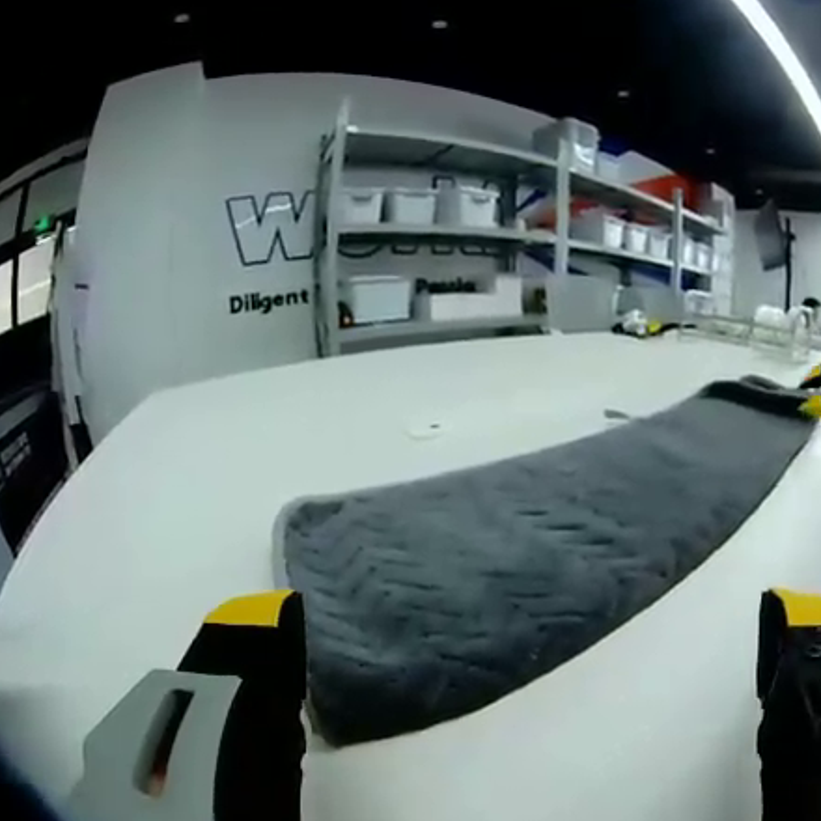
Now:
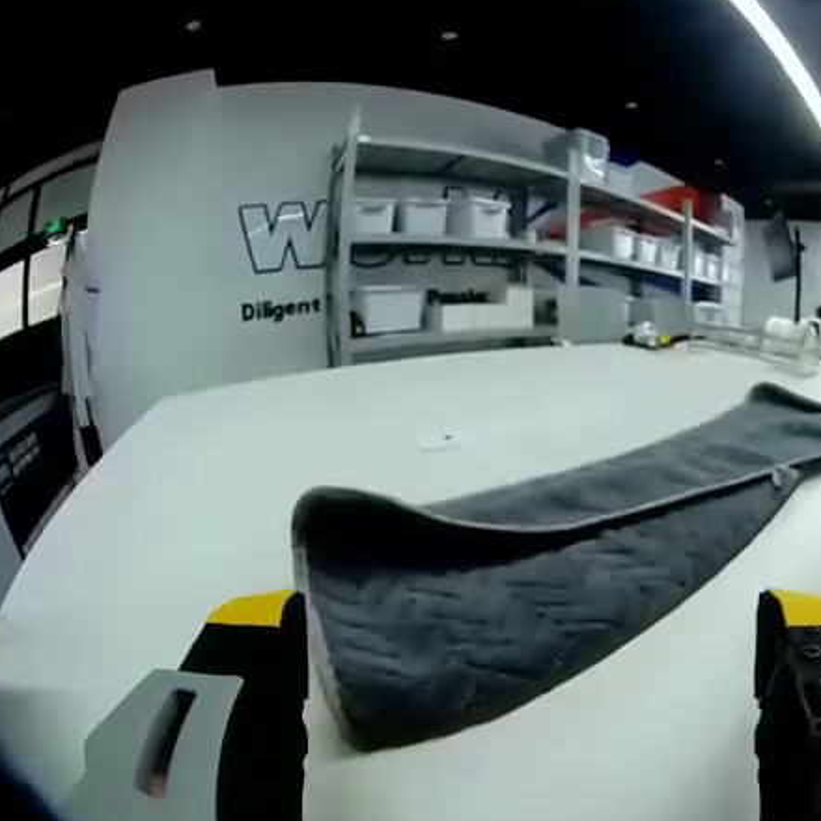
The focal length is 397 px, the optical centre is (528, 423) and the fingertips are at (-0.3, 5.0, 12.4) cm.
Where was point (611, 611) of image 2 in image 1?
[588, 603]
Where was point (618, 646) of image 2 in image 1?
[597, 639]
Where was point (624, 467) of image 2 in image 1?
[606, 453]
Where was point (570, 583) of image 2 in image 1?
[548, 573]
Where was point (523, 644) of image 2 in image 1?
[498, 637]
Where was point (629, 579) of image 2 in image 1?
[608, 570]
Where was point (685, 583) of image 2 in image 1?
[666, 573]
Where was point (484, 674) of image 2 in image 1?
[456, 667]
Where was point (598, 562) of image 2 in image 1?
[577, 553]
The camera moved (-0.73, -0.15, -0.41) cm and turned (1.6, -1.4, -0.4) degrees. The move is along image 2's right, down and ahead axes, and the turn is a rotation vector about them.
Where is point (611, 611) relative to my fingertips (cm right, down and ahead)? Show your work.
In image 1: (588, 603)
Lens distortion: too large to triangulate
Depth by eye ≈ 16.8 cm
Right of the camera ≈ 3.9 cm
Down from the camera ≈ 8.7 cm
From the fingertips = (right, down, depth) - fingertips = (3.9, 8.7, 16.8) - (-0.3, 5.0, 12.4) = (4.2, 3.7, 4.4) cm
Between the fingers? no
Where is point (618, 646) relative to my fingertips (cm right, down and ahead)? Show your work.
In image 1: (597, 639)
Lens distortion: too large to triangulate
Depth by eye ≈ 15.9 cm
Right of the camera ≈ 4.2 cm
Down from the camera ≈ 10.3 cm
From the fingertips = (right, down, depth) - fingertips = (4.2, 10.3, 15.9) - (-0.3, 5.0, 12.4) = (4.5, 5.3, 3.5) cm
Between the fingers? no
